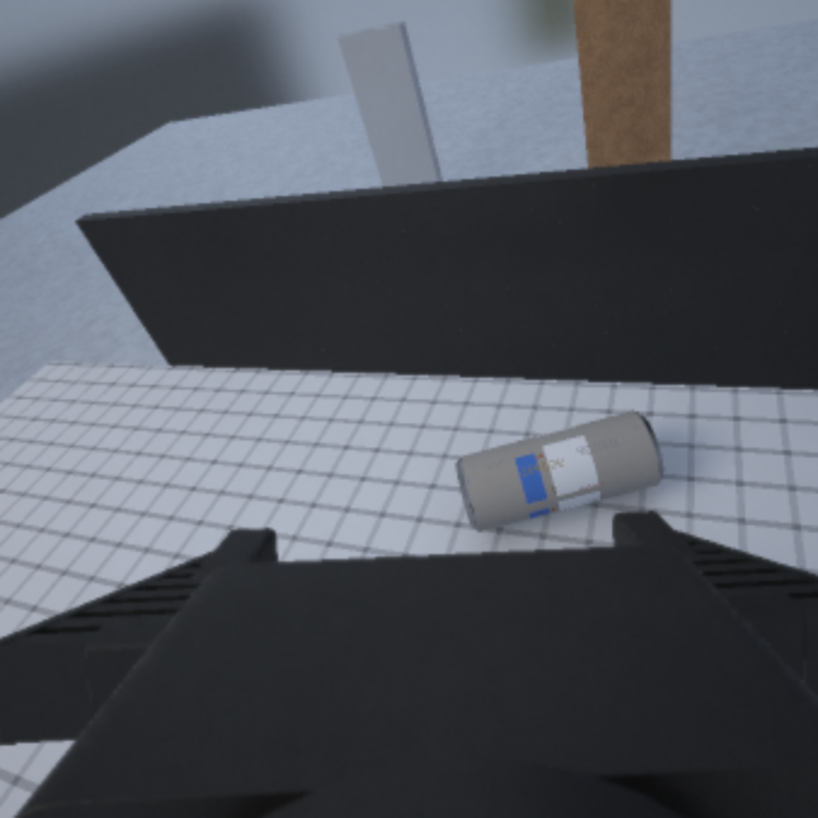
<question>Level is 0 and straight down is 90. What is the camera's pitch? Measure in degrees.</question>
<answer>40°</answer>
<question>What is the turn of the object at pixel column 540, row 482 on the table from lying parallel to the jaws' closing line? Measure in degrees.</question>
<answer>6°</answer>
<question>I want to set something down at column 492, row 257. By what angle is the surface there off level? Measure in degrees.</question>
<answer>90°</answer>
